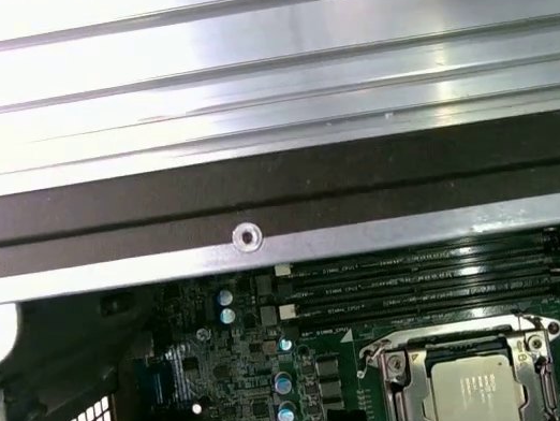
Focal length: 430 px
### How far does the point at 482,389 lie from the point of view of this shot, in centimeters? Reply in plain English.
The camera is separated from the point at 482,389 by 19.9 cm.

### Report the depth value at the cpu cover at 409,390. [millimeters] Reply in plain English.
The camera sees the cpu cover at 409,390 at a depth of 202 mm.

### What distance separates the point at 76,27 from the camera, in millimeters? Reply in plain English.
The camera is separated from the point at 76,27 by 260 mm.

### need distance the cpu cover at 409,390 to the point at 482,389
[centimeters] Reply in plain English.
The Euclidean distance from the cpu cover at 409,390 to the point at 482,389 measures 3.5 cm.

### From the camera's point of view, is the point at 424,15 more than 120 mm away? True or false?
true

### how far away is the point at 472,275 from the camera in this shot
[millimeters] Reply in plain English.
The point at 472,275 has a depth from the camera of 211 mm.

